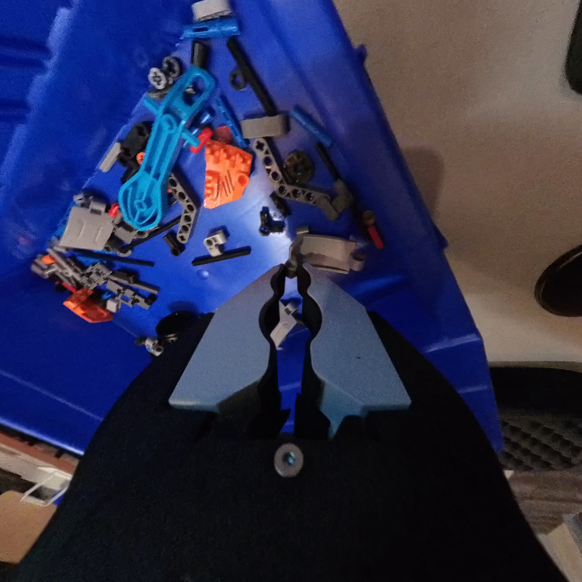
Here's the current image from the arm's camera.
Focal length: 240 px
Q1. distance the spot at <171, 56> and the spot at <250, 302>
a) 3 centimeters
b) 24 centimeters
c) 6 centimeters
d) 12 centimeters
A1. d

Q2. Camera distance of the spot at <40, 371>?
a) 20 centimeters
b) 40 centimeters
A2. a

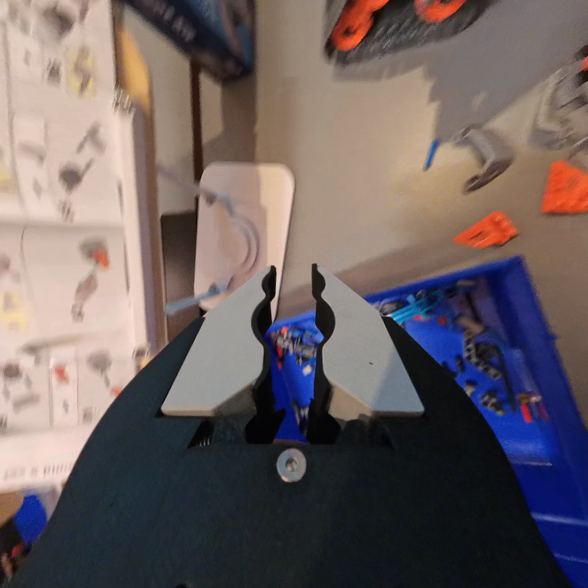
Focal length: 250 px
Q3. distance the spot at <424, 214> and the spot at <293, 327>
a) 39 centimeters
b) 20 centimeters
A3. b

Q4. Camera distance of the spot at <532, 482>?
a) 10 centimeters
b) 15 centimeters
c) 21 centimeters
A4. c

